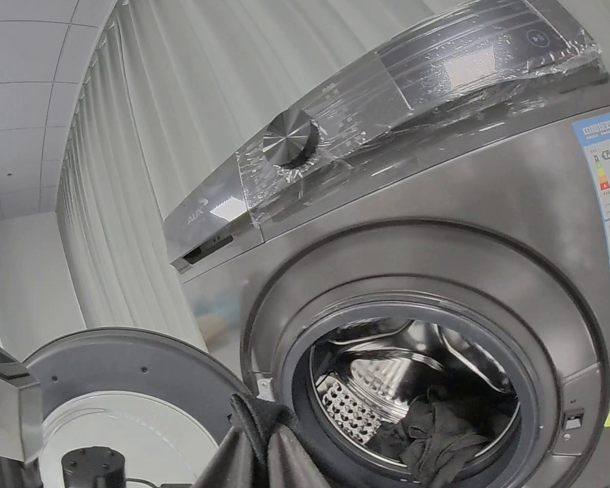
proximity winner the surface at column 175, row 292 vs the surface at column 194, row 256: The surface at column 194, row 256.
the surface at column 205, row 217 compared to the surface at column 427, row 355, nearer: The surface at column 205, row 217.
the surface at column 280, row 358 depth value: 31.3 centimeters.
extra camera distance the surface at column 53, row 331 compared to the surface at column 243, row 385: 189.1 centimeters.
distance between the surface at column 205, row 217 and the surface at column 53, row 331: 393.4 centimeters.
distance from the surface at column 280, row 358 to the surface at column 175, row 292: 104.1 centimeters.
est. distance the surface at column 194, row 256 to the surface at column 427, row 355: 50.3 centimeters.
